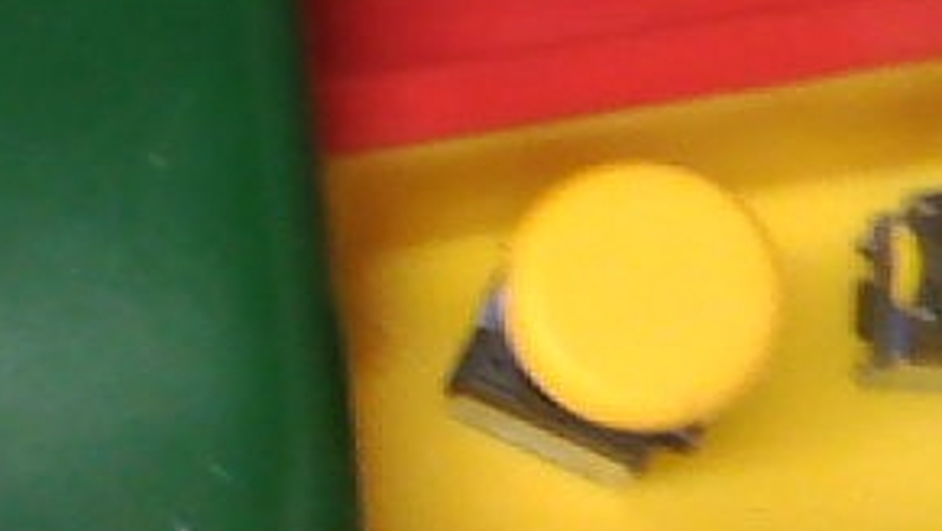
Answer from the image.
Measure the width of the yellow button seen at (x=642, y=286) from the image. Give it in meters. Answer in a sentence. A grasp on the yellow button seen at (x=642, y=286) requires a jaw opening of about 0.036 m.
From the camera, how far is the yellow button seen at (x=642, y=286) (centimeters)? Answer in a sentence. The depth of the yellow button seen at (x=642, y=286) is 21.6 cm.
